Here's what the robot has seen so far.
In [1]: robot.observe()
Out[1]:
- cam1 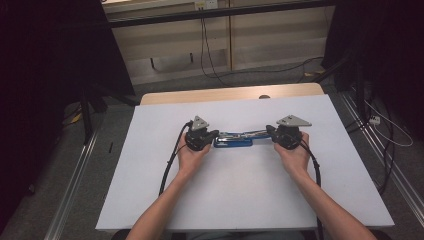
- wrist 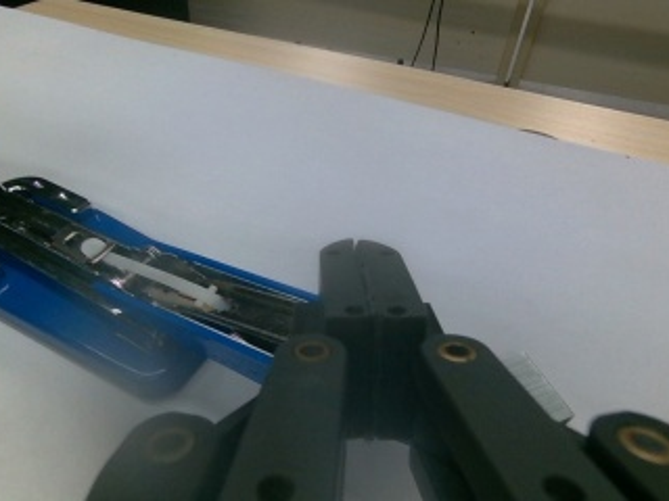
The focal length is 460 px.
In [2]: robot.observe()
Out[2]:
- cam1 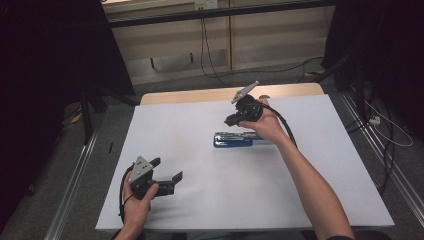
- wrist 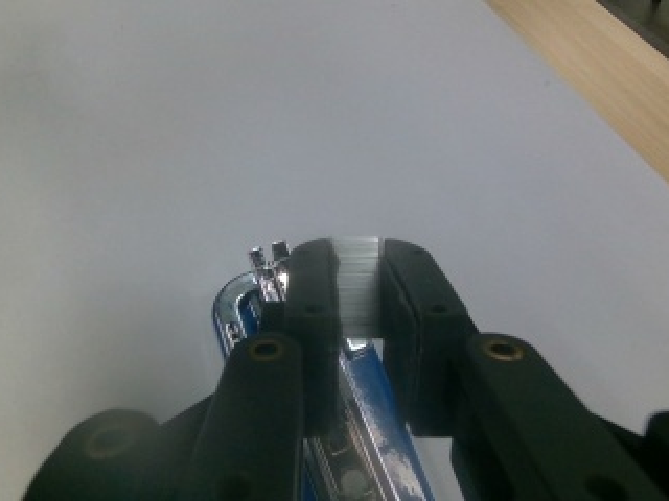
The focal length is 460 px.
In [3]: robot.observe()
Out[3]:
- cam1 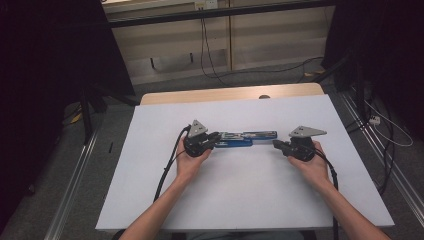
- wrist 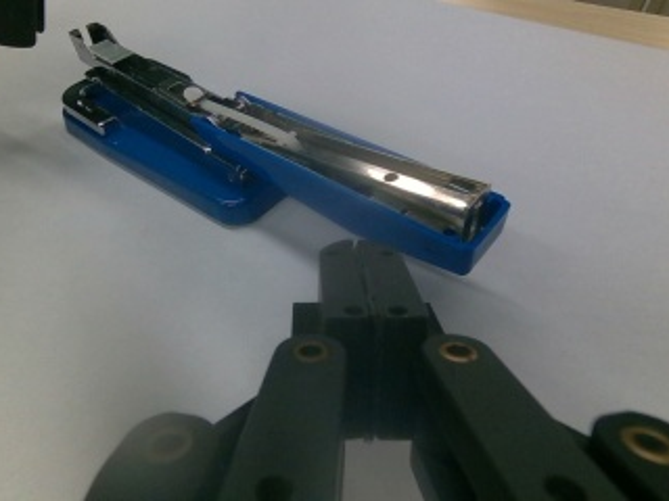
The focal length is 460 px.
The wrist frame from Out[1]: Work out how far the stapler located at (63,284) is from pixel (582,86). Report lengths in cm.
about 139.7 cm
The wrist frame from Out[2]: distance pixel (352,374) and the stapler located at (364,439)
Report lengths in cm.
about 2.9 cm
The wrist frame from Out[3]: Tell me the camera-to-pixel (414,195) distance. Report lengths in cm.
about 12.5 cm
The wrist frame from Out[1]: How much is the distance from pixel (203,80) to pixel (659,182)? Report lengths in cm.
about 27.6 cm
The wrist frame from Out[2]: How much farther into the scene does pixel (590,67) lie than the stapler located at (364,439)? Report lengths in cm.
about 15.8 cm
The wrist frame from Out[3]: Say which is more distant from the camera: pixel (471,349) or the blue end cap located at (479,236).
the blue end cap located at (479,236)
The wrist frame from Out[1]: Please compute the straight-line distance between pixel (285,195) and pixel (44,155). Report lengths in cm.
about 13.8 cm
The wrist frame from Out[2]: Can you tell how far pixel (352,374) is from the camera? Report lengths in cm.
about 17.2 cm
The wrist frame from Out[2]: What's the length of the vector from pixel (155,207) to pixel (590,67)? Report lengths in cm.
about 28.8 cm
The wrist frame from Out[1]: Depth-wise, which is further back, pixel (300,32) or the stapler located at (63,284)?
pixel (300,32)
